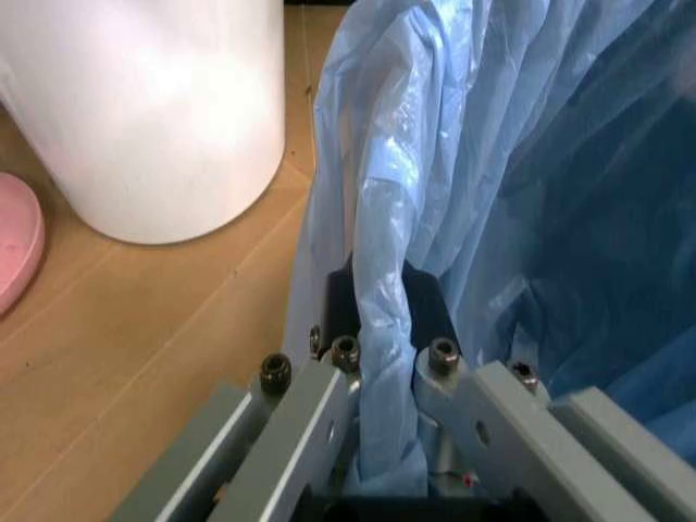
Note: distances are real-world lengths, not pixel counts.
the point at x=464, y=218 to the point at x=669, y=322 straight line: 12.5 centimetres.
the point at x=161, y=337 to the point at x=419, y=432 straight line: 42.8 centimetres.
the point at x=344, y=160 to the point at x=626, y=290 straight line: 19.2 centimetres.
